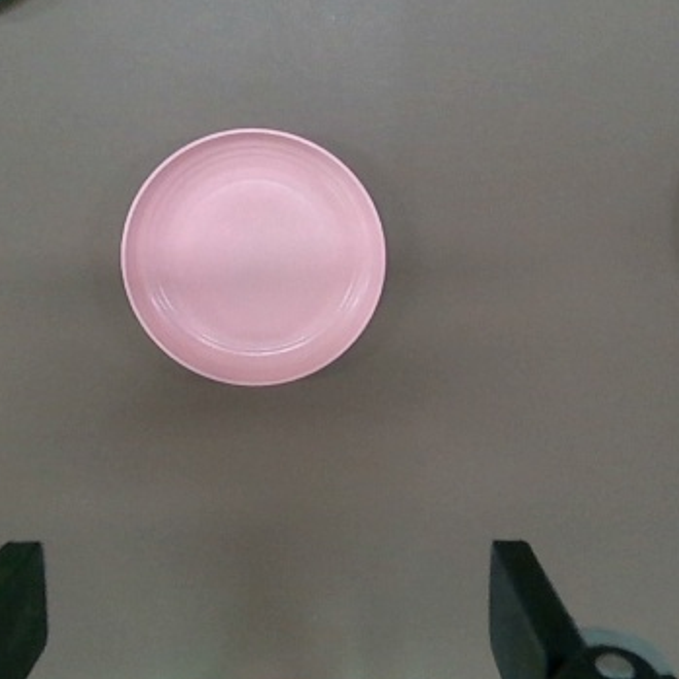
**Side of the pink plate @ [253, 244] with respect to the end effector: left or right?**
My answer: left.

**How far forward must the end effector still travel before its fingertips come level with the pink plate?**
42.6 cm more.

